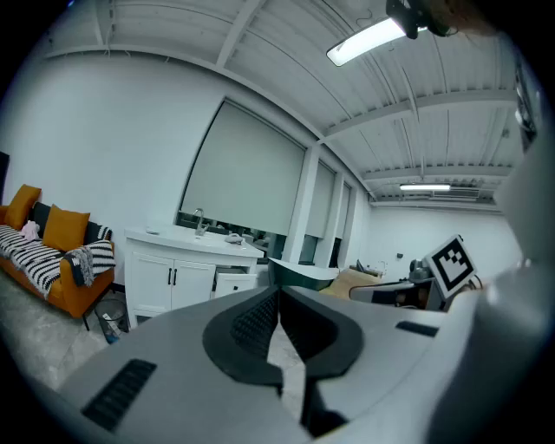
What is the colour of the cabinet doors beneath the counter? White
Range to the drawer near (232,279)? 87 cm
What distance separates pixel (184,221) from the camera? 141 cm
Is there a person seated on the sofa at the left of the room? No
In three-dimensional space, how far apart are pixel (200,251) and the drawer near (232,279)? 30 cm
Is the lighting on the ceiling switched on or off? Switched on
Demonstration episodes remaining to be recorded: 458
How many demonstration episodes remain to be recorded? There are 458 demonstration episodes remaining to be recorded.
